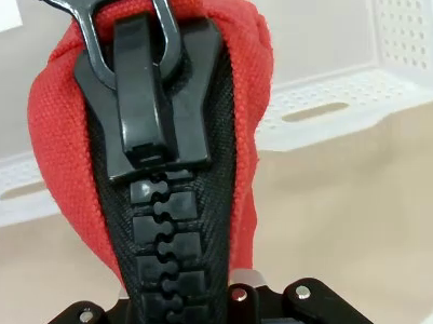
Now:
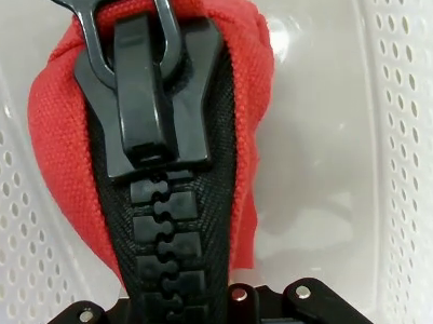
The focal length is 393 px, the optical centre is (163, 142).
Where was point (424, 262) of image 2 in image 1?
hidden
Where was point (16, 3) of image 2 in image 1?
out of view
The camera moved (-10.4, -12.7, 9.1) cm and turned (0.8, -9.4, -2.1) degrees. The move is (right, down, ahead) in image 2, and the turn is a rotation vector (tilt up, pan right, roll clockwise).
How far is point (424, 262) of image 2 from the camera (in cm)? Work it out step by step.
Same point in image 1: hidden, so can't triangulate
Depth ≈ 15.3 cm
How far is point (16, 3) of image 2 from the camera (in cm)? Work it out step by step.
Same point in image 1: out of view, so can't triangulate
Depth ≈ 17.5 cm
